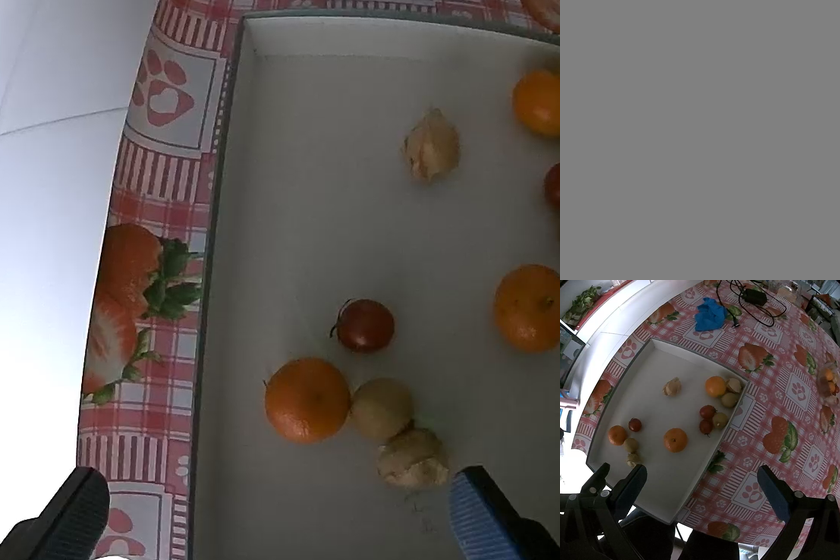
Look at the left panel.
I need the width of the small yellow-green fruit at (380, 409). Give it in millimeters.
27 millimeters
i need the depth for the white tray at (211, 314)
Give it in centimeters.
20.2 centimeters
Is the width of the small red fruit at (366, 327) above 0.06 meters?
no
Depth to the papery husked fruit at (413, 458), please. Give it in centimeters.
18.1 centimeters
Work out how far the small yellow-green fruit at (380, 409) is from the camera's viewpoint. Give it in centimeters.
18.7 centimeters
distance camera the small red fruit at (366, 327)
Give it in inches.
7.6 inches
